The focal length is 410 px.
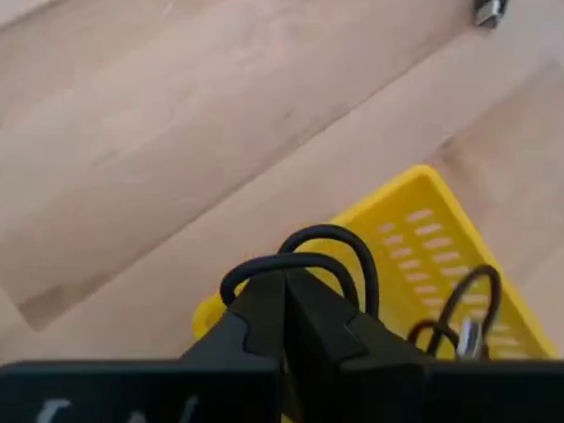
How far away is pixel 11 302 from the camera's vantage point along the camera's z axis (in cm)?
17.4

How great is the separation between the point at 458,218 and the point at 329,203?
2.74 inches

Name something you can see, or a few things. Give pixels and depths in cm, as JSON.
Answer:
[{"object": "basket", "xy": [430, 220], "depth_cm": 18.0}]

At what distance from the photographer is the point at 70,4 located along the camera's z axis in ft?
0.67

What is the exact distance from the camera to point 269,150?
21.9 centimetres

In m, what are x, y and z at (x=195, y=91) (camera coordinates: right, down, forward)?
(-0.047, -0.064, 0.214)

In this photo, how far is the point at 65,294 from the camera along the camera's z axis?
7.13 inches

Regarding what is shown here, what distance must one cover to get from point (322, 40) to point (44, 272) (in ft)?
0.64

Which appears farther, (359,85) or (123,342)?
(359,85)

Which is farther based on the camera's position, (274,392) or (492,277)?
(492,277)

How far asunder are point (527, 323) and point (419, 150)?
0.11 m

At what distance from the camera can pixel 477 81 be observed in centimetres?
26.0

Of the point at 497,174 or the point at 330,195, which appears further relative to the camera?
the point at 497,174

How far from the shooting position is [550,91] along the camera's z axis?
0.27 m

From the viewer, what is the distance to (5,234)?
178 mm

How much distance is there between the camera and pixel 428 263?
0.633 ft

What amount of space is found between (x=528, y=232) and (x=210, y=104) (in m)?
0.20

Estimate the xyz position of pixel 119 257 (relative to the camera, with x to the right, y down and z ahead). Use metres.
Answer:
(-0.079, 0.022, 0.190)
